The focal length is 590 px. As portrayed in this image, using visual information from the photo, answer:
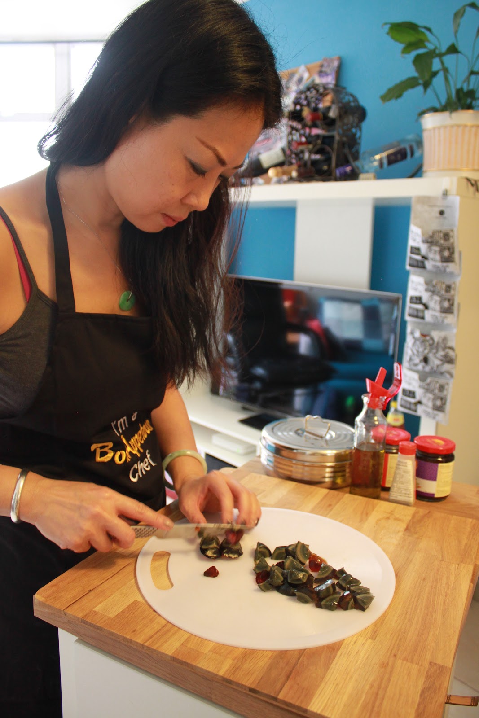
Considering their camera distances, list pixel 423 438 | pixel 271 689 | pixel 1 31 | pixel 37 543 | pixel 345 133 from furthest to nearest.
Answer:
pixel 1 31 → pixel 345 133 → pixel 423 438 → pixel 37 543 → pixel 271 689

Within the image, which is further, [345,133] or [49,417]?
[345,133]

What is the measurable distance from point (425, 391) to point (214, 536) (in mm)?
1204

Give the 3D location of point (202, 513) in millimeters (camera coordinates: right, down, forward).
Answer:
(-61, 257, 979)

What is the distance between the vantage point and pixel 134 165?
2.75 ft

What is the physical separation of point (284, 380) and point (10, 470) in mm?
1895

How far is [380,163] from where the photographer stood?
215cm

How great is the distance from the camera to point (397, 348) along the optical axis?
7.14 feet

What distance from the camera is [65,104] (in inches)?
36.4

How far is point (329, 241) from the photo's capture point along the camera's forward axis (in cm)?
240

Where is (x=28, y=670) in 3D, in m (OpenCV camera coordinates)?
(-0.33, 0.50, 0.94)

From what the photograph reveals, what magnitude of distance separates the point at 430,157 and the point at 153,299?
1257mm

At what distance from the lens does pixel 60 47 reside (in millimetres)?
4031

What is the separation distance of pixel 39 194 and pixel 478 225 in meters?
1.49

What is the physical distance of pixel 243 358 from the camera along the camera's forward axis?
2787mm

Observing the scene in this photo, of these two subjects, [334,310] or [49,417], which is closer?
[49,417]

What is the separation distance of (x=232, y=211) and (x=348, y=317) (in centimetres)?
120

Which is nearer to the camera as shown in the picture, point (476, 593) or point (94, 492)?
point (94, 492)

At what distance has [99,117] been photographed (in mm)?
841

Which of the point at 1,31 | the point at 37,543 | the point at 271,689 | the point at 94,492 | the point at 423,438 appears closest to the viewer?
the point at 271,689

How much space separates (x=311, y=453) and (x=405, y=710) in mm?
562

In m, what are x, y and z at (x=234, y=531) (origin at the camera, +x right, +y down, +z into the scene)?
(-0.01, 0.26, 0.90)

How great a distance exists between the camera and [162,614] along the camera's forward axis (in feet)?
2.33
